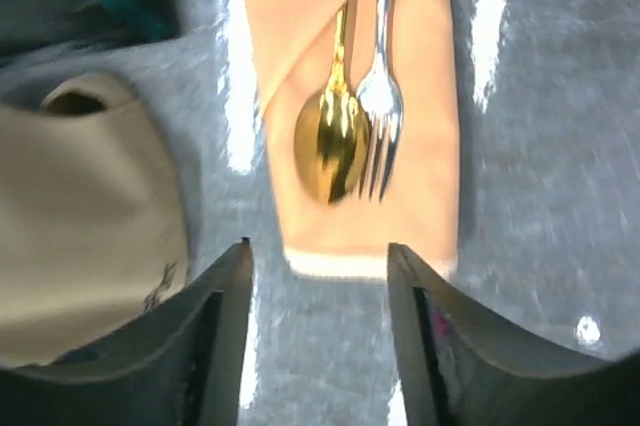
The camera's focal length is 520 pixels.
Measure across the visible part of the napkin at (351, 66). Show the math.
Actual span: about 8.5 cm
Edge pixels: (256, 72), (451, 61)
Span in the image = sqrt((451 - 256)^2 + (72 - 61)^2) = 195 px
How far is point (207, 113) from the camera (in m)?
0.27
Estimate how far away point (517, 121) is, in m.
0.24
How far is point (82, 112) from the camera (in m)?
0.26
